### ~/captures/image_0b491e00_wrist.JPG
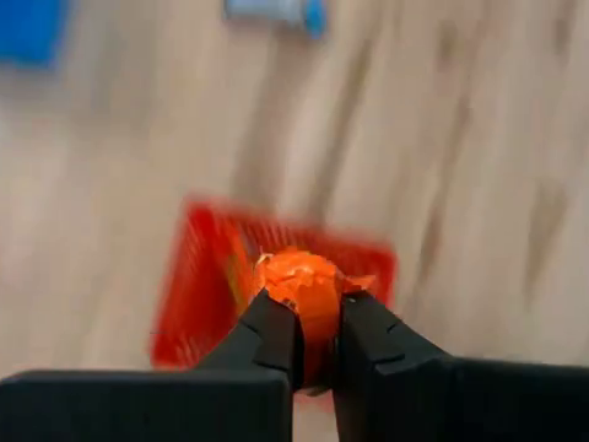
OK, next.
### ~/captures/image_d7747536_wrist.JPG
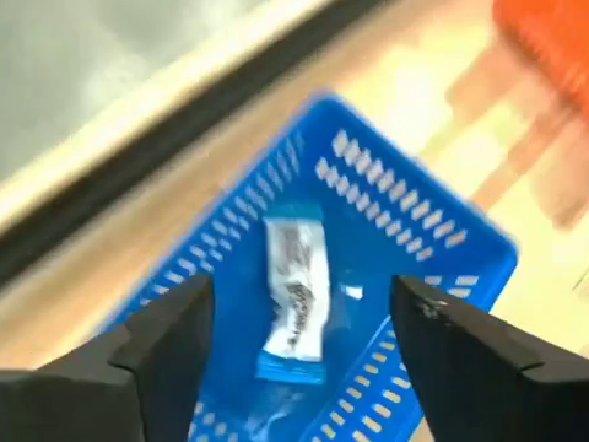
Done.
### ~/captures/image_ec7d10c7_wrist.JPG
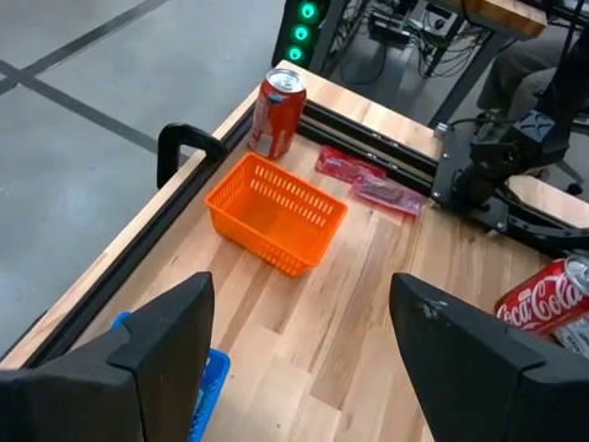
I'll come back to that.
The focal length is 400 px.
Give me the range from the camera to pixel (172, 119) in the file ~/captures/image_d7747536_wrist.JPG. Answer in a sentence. The range from the camera to pixel (172, 119) in the file ~/captures/image_d7747536_wrist.JPG is 212 millimeters.
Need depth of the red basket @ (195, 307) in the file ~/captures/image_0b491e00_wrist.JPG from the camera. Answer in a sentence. In camera coordinates, the red basket @ (195, 307) in the file ~/captures/image_0b491e00_wrist.JPG has a depth of 294 millimeters.
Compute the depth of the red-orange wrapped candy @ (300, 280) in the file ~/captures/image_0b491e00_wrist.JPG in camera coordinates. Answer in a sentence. The red-orange wrapped candy @ (300, 280) in the file ~/captures/image_0b491e00_wrist.JPG sits 89 millimeters from the camera.
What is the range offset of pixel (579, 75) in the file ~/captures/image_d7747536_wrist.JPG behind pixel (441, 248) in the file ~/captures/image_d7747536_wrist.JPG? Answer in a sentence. Pixel (579, 75) in the file ~/captures/image_d7747536_wrist.JPG sits deeper in the scene than pixel (441, 248) in the file ~/captures/image_d7747536_wrist.JPG, by 61 millimeters.
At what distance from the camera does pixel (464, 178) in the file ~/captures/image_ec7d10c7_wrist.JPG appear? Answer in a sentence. The distance between the lens and pixel (464, 178) in the file ~/captures/image_ec7d10c7_wrist.JPG is 630 millimeters.
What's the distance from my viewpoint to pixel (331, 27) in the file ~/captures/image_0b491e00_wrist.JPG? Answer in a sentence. The depth at pixel (331, 27) in the file ~/captures/image_0b491e00_wrist.JPG is 355 millimeters.
